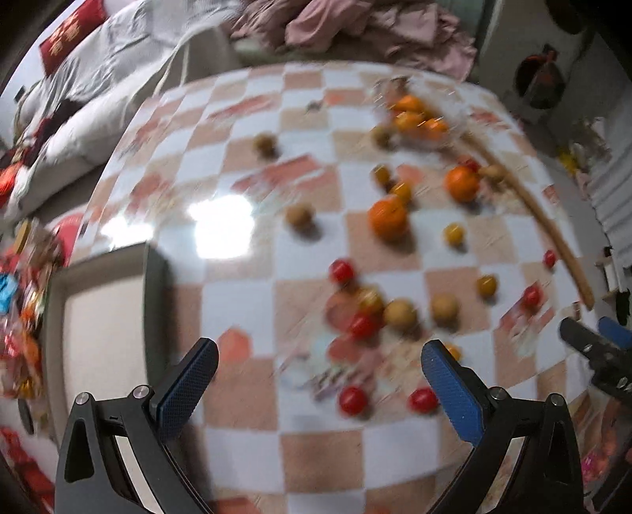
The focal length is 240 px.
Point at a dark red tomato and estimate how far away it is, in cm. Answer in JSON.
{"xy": [341, 270], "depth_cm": 18.6}
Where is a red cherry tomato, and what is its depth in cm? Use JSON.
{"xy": [352, 400], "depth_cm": 15.3}
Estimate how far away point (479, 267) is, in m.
0.204
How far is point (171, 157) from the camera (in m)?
0.265
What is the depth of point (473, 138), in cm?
26.1
